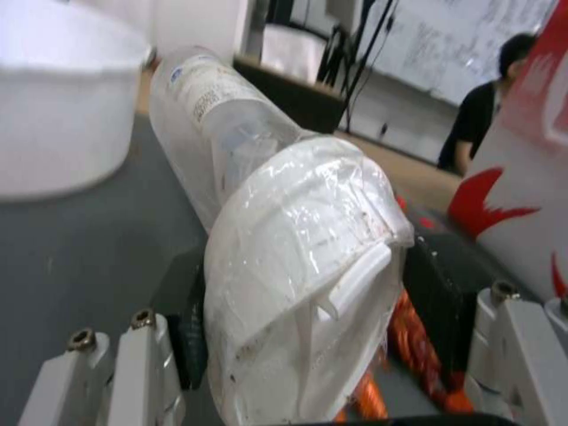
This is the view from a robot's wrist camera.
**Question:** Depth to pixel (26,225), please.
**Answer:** Maybe 0.216 meters.

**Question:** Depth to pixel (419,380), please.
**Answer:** Maybe 0.221 meters.

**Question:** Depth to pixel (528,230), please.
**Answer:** Maybe 0.405 meters.

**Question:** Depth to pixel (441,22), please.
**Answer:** Maybe 2.270 meters.

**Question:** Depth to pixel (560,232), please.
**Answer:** Maybe 0.370 meters.

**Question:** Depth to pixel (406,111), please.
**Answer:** Maybe 2.759 meters.

